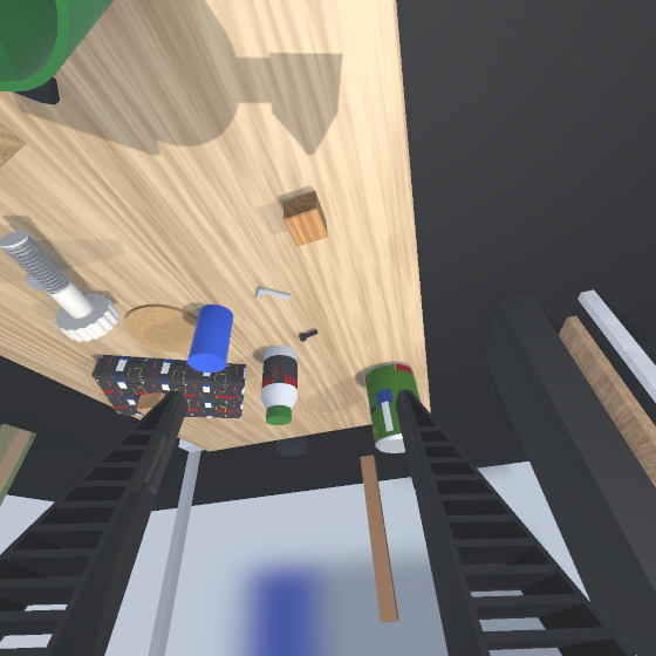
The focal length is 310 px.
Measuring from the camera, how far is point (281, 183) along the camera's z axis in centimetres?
23.9

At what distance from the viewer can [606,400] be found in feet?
4.587

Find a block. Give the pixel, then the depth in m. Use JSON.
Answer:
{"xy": [305, 219], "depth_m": 0.234}

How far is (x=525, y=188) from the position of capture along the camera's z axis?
0.990m

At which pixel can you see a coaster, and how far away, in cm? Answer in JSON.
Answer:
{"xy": [162, 327], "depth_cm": 35.8}

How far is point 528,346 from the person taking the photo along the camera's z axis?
4.044 feet

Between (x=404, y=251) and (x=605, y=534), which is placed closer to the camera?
(x=404, y=251)

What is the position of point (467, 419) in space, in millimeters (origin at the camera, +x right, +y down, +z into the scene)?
(1171, 769, 2620)

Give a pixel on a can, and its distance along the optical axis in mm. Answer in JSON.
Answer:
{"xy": [383, 402], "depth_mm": 427}

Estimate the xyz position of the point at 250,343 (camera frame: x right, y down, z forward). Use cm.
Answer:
(-10.0, 2.0, 40.1)

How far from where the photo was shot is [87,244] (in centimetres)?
27.0

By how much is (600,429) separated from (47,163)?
1.406 meters

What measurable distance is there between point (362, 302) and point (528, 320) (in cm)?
123.0

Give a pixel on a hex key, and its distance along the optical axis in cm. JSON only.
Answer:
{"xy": [271, 292], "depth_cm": 32.4}

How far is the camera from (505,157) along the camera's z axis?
91.0cm

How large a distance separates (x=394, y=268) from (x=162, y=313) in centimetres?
25.1

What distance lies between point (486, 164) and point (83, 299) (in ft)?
3.425

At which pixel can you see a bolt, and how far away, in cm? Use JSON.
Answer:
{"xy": [307, 335], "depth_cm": 38.4}

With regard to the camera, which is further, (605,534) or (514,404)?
(514,404)

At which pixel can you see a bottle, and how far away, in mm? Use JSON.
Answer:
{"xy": [279, 383], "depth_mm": 374}

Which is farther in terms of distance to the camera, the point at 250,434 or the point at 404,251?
the point at 250,434

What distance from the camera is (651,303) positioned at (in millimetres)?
1514

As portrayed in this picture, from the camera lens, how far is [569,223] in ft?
3.635
